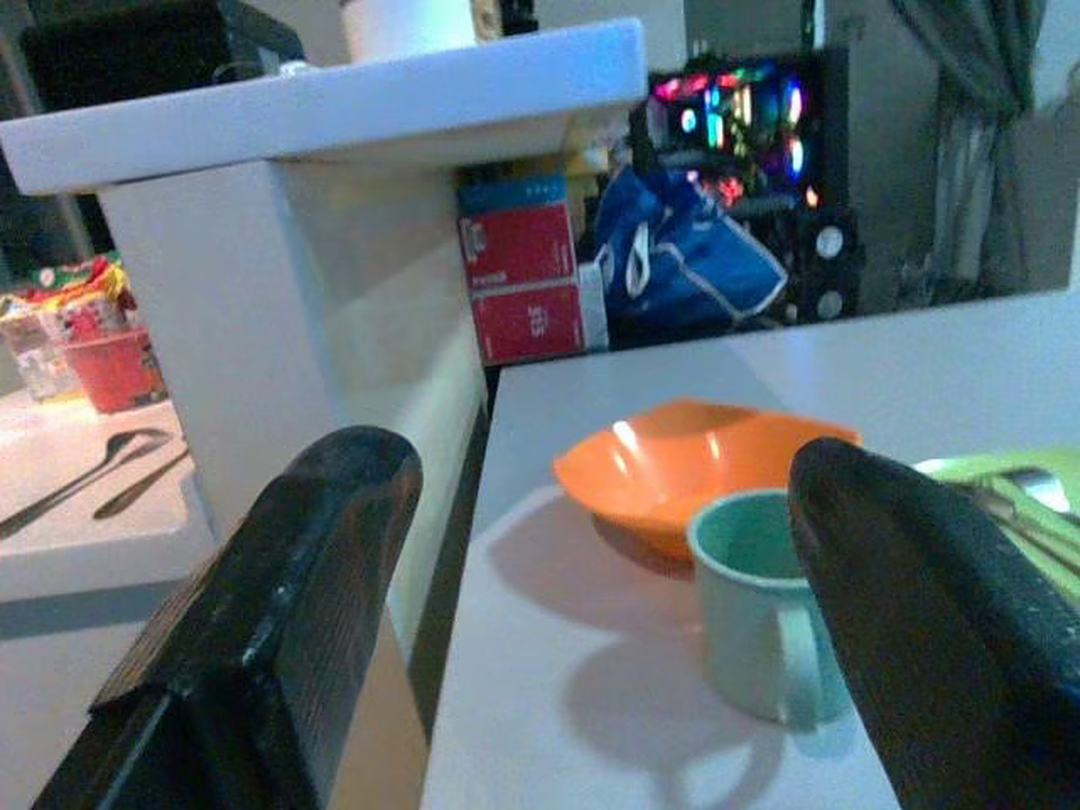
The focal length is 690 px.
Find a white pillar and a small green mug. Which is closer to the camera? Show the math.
White pillar: at (287, 319), depth ≈ 35.5 cm
Small green mug: at (760, 598), depth ≈ 28.5 cm
Depths: 28.5 < 35.5
Closer to the camera: small green mug
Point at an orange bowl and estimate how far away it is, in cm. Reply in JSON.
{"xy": [702, 464], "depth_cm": 49.7}
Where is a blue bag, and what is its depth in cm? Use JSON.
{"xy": [684, 255], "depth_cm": 95.3}
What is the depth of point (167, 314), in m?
0.36
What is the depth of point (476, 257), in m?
0.89
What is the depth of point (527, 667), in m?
0.37
